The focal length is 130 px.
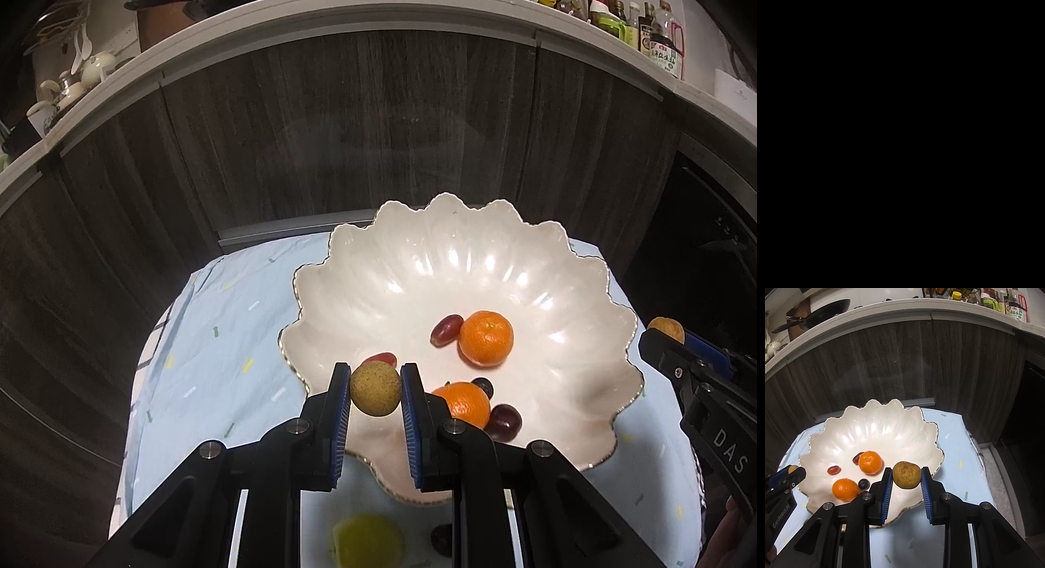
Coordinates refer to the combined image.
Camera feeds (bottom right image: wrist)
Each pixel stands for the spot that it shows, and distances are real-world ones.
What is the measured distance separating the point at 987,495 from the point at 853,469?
0.882 feet

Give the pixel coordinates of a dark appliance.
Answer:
(1044,425)

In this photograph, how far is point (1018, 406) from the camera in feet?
1.45

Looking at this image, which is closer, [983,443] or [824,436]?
[824,436]

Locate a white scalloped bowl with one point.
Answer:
(882, 428)

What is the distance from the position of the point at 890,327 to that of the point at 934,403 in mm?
343

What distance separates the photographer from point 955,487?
0.20 meters

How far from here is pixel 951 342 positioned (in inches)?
14.47

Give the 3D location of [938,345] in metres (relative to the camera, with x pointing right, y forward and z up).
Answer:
(0.112, 0.378, 0.284)

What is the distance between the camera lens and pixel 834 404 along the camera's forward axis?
0.52 metres

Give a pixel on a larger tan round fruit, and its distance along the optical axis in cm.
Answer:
(907,478), 10.2 cm

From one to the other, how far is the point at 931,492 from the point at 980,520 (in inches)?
1.42

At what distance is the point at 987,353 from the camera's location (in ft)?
1.24

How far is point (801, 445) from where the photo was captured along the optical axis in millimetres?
338

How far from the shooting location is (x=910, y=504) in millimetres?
156

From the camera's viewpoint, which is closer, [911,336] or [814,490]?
[814,490]

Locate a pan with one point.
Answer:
[818, 316]

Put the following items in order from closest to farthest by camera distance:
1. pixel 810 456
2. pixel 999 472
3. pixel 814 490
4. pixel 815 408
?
pixel 814 490 < pixel 810 456 < pixel 815 408 < pixel 999 472

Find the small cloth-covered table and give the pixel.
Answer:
(958, 443)

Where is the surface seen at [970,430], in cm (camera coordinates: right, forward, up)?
(35.3, 65.6, -1.0)

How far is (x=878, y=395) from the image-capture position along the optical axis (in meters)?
0.51

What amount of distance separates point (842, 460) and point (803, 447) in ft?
0.60
